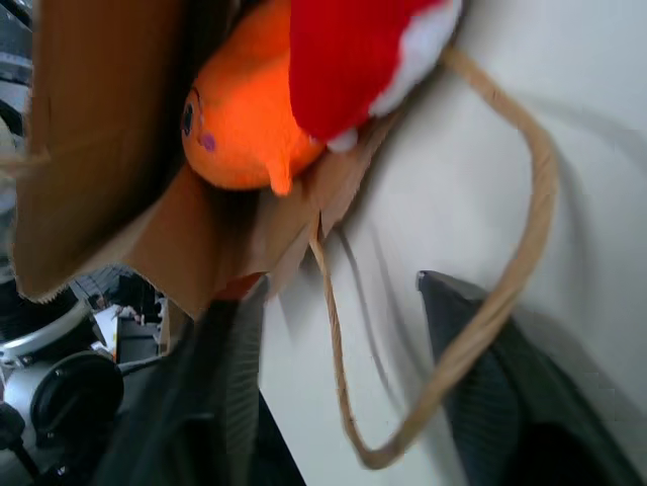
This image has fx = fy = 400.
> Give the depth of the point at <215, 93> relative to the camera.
The camera sees the point at <215, 93> at a depth of 15.4 centimetres.
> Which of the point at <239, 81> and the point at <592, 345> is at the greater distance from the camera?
When the point at <239, 81> and the point at <592, 345> are compared by camera distance, the farther is the point at <239, 81>.
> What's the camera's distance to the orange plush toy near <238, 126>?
The orange plush toy near <238, 126> has a depth from the camera of 15.0 centimetres.
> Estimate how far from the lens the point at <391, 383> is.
Relative to the camera, the point at <391, 383> sits at a depth of 12.9 centimetres.
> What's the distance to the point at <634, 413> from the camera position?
The distance between the lens and the point at <634, 413> is 7.1 centimetres.
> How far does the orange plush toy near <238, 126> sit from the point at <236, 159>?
Measured in 3D, the distance from the point at <236, 159> to the orange plush toy near <238, 126> is 1.3 centimetres.
